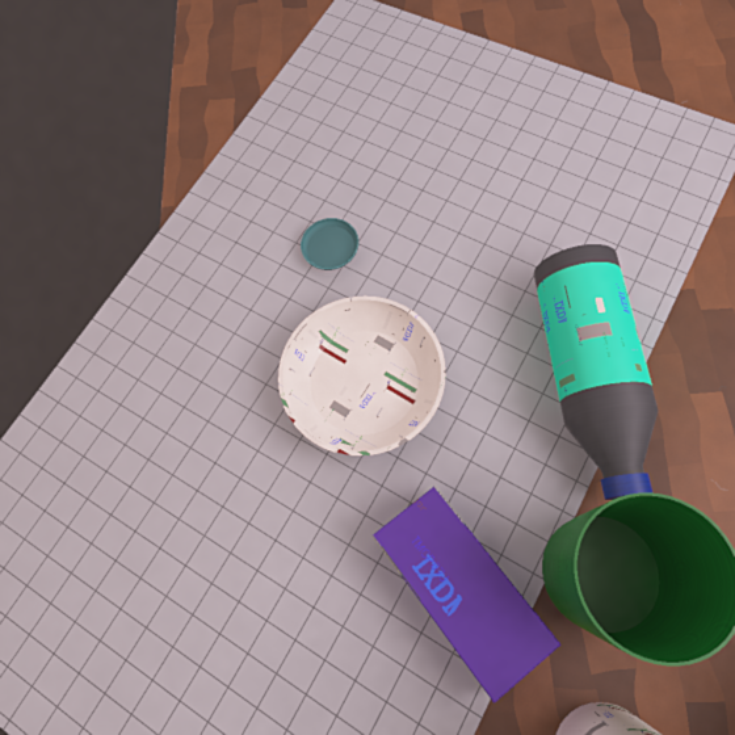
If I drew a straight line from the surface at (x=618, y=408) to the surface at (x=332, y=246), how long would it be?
~26.6 centimeters.
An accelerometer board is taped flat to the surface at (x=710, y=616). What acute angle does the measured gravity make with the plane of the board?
~2 degrees.
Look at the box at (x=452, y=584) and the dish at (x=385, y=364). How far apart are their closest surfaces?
~3.7 centimeters.
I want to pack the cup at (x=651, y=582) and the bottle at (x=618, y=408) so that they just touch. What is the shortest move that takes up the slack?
~0.7 centimeters.
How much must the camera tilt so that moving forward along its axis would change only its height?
~20 degrees.
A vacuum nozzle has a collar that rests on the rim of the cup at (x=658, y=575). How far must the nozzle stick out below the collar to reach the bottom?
~9.8 centimeters.
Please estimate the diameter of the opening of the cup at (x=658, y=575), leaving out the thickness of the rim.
~8.1 centimeters.
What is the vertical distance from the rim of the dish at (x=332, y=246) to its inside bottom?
~0.6 centimeters.
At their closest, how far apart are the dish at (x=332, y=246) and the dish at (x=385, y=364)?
~4.3 centimeters.
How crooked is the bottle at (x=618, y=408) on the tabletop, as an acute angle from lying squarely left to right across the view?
~85 degrees.
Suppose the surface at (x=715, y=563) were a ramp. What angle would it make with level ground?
~88 degrees.
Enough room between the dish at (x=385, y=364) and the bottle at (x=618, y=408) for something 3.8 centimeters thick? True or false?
True.
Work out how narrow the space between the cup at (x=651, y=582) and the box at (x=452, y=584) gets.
~1.5 centimeters.
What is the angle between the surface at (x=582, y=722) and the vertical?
~0 degrees.
